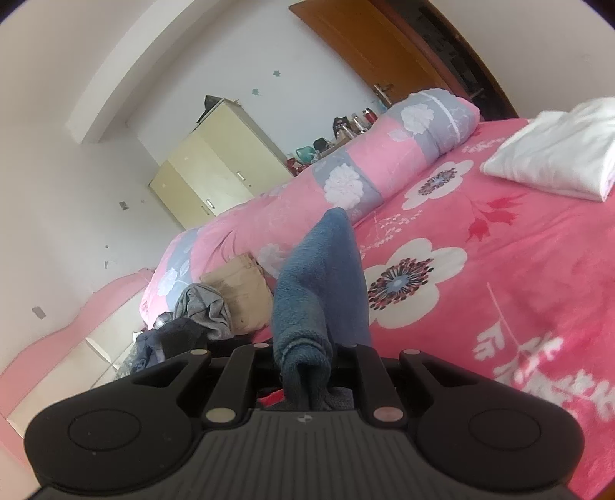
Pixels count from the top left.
Query: Distance of pixel <115, 306> from the lens? A rough figure will do.
Result: 1.4 m
Query: Give the depth of pixel <336, 60> relative to the camera. A rough figure will do.
Result: 2.1 m
Query: what is distance of pixel <141, 242> to the camera
A rough figure will do.
Result: 2.0 m
Query: Depth estimate for pixel <216, 296>, please. A rough figure will do.
Result: 0.8 m
Query: In terms of distance from the camera, does pixel <273, 452> exceed pixel <214, 129>?
Result: No
